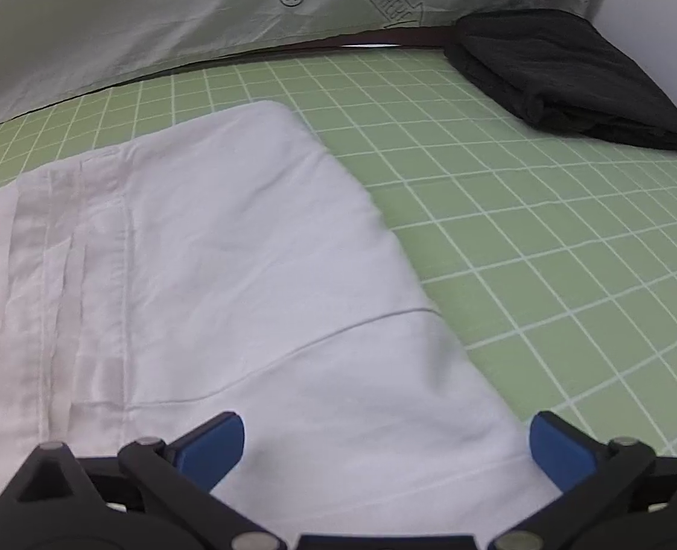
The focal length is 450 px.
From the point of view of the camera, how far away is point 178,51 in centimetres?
47.0

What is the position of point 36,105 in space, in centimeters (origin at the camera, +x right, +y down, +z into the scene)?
(-38.2, -21.4, 44.0)

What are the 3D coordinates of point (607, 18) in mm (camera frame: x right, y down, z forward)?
(393, -405, 517)

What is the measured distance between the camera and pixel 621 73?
448mm

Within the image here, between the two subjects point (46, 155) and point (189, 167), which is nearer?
point (189, 167)

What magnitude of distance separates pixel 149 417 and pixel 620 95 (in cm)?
52.2

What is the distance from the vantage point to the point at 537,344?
0.693ft

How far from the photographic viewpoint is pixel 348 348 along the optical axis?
0.178m

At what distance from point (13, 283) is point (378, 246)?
0.222 m

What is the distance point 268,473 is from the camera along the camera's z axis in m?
0.155

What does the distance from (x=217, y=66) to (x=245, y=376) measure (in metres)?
0.446

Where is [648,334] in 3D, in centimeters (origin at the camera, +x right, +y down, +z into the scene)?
(18.1, 3.3, 21.8)

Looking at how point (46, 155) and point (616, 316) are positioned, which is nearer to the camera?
point (616, 316)

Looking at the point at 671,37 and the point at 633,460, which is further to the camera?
the point at 671,37

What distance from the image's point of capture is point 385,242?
21.2cm

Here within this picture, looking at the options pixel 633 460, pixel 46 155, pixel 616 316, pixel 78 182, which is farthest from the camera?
pixel 46 155

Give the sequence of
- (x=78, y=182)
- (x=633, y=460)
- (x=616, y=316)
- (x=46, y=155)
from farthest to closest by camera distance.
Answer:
1. (x=46, y=155)
2. (x=78, y=182)
3. (x=616, y=316)
4. (x=633, y=460)

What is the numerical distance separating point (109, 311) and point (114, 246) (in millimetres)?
50

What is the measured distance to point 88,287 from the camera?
0.227 metres

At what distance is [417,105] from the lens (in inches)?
16.52

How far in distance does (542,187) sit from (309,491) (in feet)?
0.930

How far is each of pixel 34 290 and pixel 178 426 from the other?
135mm

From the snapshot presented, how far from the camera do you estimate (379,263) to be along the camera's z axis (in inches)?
8.00
